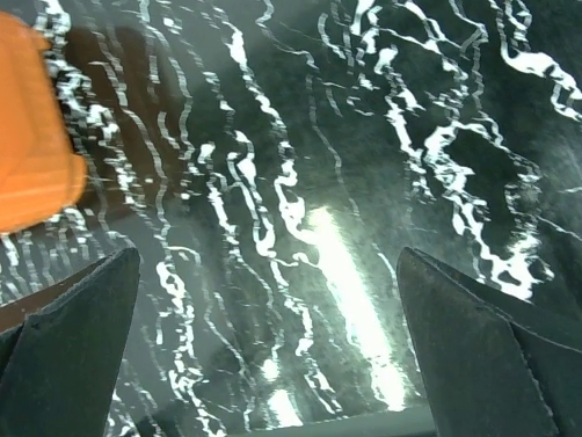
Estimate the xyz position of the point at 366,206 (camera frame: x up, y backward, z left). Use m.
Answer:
(0.010, -0.391, -0.064)

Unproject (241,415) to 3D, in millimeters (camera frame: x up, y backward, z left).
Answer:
(-210, -488, 53)

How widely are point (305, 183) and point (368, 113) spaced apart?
0.08m

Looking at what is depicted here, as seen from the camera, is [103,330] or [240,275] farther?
[240,275]

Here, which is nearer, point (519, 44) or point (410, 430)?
point (519, 44)

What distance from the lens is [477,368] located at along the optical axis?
0.10 meters

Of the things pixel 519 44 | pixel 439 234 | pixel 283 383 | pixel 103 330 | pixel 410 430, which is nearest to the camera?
pixel 103 330

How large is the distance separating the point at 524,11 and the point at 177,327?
0.43 m

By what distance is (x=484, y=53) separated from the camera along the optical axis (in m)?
0.33

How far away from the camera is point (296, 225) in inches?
16.56

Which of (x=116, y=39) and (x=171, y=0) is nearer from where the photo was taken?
(x=171, y=0)

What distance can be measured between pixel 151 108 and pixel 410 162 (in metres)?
0.27

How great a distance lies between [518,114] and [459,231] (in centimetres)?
9.7

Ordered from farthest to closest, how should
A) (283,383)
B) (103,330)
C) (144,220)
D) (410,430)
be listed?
1. (144,220)
2. (283,383)
3. (410,430)
4. (103,330)

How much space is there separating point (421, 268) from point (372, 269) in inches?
10.73

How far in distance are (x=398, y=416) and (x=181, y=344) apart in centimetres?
23.8

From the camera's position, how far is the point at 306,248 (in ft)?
1.38

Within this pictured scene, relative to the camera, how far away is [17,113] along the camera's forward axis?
0.43 metres

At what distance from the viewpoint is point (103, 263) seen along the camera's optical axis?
128 millimetres

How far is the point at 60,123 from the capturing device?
0.49m

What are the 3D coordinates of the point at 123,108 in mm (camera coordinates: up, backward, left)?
(118, -477, 180)

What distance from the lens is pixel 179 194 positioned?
0.47 meters

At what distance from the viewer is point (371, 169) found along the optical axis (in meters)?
0.38
